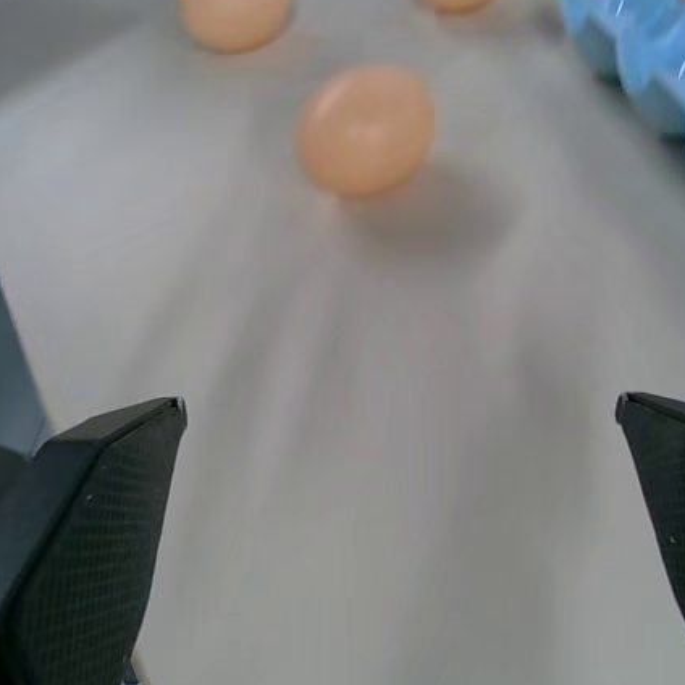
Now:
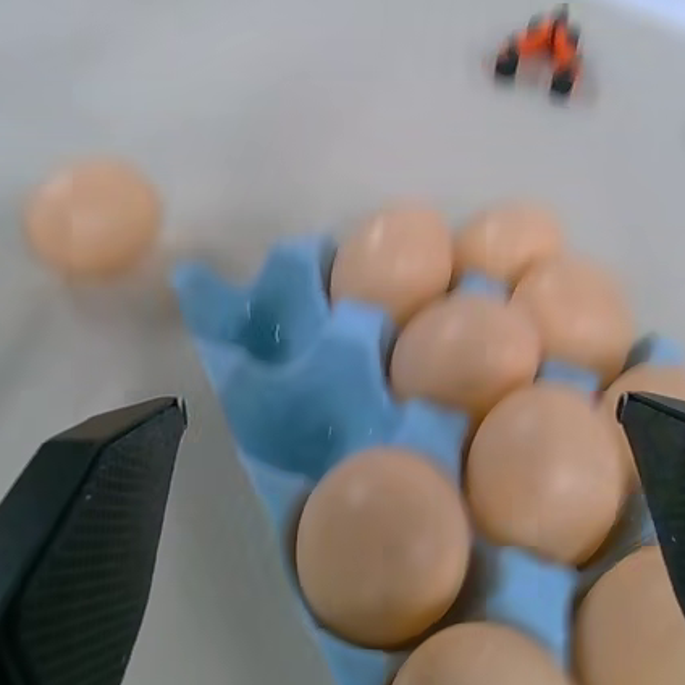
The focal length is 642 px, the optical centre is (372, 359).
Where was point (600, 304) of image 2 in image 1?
out of view
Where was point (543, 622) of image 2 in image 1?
out of view
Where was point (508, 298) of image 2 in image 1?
out of view
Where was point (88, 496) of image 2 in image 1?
on the gripper
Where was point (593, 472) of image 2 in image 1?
out of view
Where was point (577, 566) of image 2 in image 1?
out of view
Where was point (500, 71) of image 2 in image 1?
out of view
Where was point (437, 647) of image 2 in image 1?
out of view
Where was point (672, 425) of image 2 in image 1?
on the gripper
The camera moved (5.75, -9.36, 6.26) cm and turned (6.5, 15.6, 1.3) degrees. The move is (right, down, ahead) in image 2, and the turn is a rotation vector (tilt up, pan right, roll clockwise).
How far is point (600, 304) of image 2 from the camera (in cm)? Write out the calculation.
Match in image 1: out of view, so can't triangulate
Estimated depth: about 21.0 cm
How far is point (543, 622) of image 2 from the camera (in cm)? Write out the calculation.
Match in image 1: out of view, so can't triangulate
Estimated depth: about 14.4 cm
